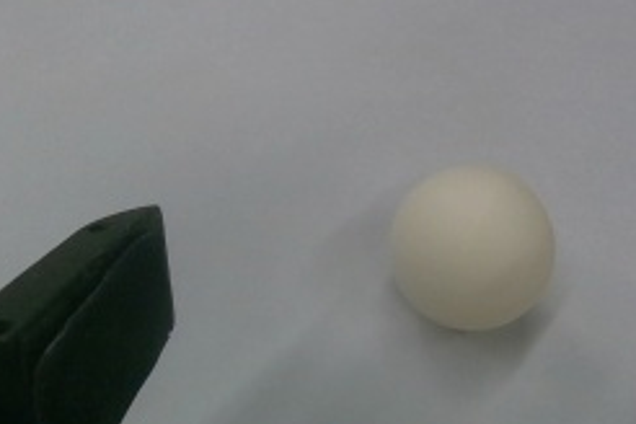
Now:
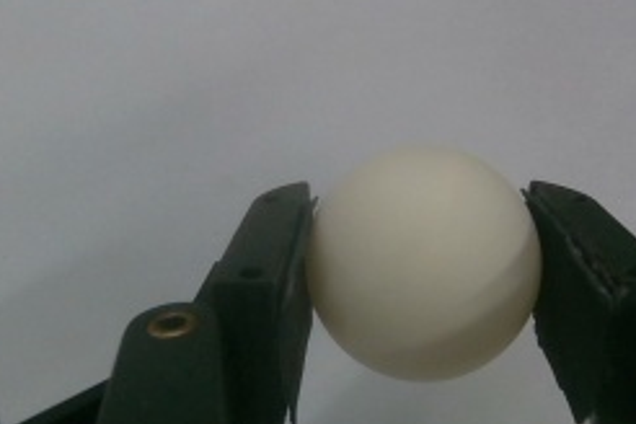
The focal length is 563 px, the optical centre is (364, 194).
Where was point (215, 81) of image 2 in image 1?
out of view
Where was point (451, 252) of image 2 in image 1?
moved
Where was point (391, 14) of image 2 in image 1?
[244, 88]
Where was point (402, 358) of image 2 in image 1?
moved
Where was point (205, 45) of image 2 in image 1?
out of view
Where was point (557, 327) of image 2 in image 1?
on the gripper
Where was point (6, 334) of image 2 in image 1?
out of view
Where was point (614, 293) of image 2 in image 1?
on the gripper
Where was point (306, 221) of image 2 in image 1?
on the gripper
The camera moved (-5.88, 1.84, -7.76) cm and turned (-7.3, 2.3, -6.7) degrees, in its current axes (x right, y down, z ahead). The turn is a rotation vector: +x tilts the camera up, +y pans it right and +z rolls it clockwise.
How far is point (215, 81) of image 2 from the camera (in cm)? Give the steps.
In image 1: out of view, so can't triangulate
Depth by eye: about 22.6 cm
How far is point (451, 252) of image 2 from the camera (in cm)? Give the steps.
In image 1: it moved, so can't triangulate
Depth by eye: about 7.4 cm
